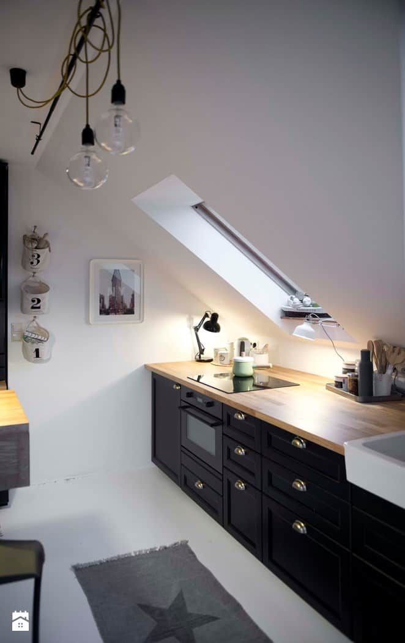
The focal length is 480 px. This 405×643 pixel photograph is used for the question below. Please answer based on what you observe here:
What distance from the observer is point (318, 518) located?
1971mm

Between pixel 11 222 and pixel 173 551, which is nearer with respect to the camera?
pixel 173 551

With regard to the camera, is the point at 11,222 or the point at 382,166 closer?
the point at 382,166

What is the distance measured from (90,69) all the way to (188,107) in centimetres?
42

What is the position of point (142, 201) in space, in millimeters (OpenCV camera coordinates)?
(-389, -776, 3098)

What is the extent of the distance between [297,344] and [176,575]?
1.71m

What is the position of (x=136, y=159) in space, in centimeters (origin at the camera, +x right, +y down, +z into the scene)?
(-35, -85, 253)

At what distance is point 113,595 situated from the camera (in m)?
2.25

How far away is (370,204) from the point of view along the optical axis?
1752mm

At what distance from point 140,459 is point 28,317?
4.76ft

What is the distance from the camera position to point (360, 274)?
7.14 ft

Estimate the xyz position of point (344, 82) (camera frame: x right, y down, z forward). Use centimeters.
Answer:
(41, -69, 138)

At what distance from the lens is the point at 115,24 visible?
158 cm

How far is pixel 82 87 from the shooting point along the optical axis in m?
2.06

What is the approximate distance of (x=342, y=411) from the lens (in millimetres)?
2311

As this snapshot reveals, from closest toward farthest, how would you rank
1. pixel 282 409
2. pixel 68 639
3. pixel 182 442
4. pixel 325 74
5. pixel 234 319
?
1. pixel 325 74
2. pixel 68 639
3. pixel 282 409
4. pixel 182 442
5. pixel 234 319

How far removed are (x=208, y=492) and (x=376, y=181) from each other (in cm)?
208

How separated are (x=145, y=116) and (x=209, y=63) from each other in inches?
22.4

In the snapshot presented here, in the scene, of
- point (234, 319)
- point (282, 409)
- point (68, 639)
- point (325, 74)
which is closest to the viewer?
point (325, 74)

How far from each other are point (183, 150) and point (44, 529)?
91.0 inches

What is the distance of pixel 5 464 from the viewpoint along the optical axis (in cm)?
203

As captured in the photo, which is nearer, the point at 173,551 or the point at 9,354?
the point at 173,551

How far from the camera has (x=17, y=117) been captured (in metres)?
2.42
